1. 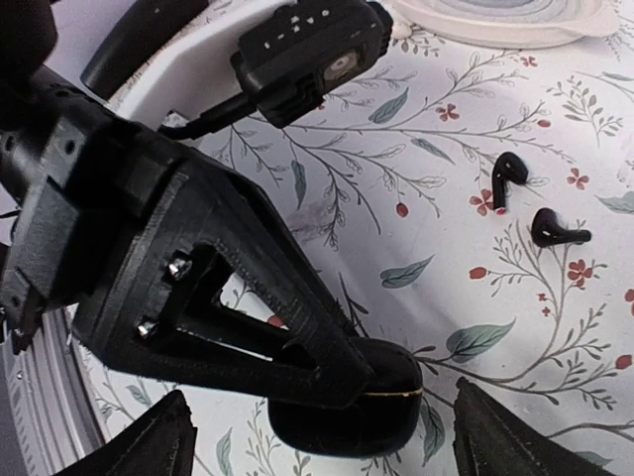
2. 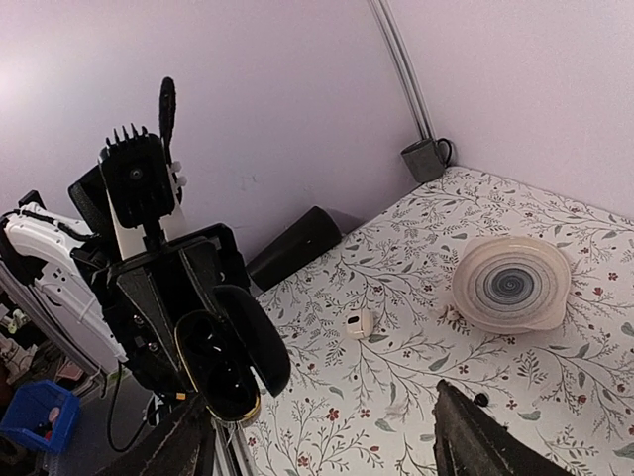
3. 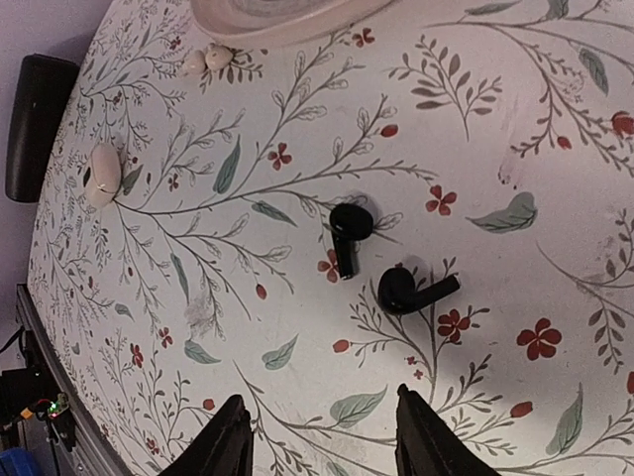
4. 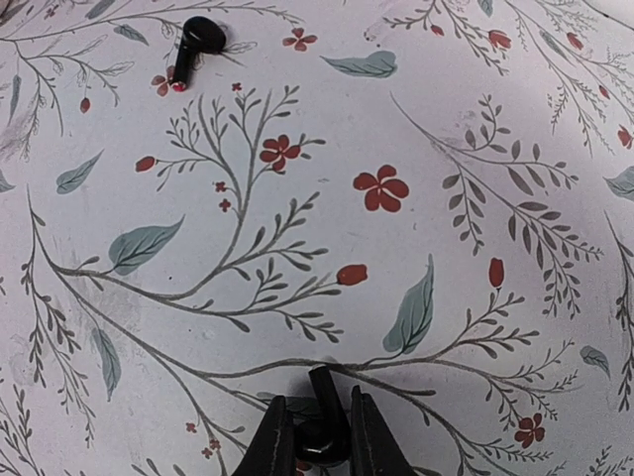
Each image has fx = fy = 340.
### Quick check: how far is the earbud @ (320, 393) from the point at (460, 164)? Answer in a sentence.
distance from the earbud @ (320, 393) to the point at (460, 164) is roughly 88mm

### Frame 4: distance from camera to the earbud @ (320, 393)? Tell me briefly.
The image puts the earbud @ (320, 393) at a depth of 93mm.

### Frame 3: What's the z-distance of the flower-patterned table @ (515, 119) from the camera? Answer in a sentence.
The range from the camera to the flower-patterned table @ (515, 119) is 115mm.

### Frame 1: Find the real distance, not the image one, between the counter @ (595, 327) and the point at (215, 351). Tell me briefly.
Straight-line distance, the counter @ (595, 327) to the point at (215, 351): 152mm.

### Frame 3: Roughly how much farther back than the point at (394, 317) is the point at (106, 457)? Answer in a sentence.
The camera's distance to the point at (106, 457) is greater than its distance to the point at (394, 317) by 120mm.

